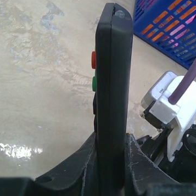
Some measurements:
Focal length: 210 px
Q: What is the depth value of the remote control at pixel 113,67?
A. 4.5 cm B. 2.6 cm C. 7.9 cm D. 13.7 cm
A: C
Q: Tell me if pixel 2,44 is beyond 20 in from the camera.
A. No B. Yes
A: A
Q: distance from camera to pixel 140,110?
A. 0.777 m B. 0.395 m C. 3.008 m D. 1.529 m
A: B
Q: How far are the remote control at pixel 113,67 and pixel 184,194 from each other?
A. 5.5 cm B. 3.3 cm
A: A
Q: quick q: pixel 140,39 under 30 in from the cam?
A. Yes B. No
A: A
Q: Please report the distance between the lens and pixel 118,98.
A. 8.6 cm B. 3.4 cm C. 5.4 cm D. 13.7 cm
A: A
